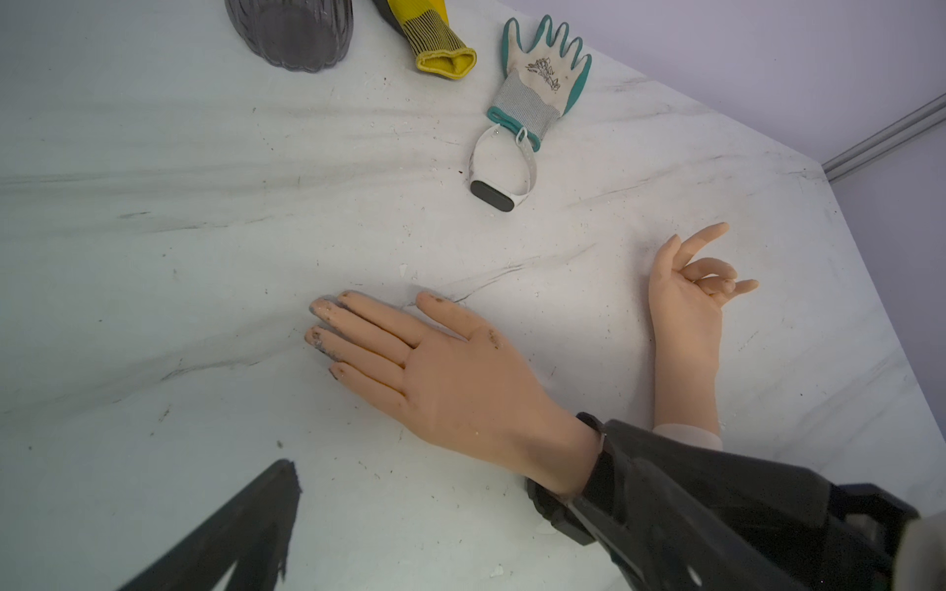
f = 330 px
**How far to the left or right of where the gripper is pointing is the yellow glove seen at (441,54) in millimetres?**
Around 24 millimeters to the left.

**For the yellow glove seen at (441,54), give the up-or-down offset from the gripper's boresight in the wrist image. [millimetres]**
Approximately 138 millimeters up.

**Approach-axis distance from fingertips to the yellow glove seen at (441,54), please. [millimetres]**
About 346 millimeters.

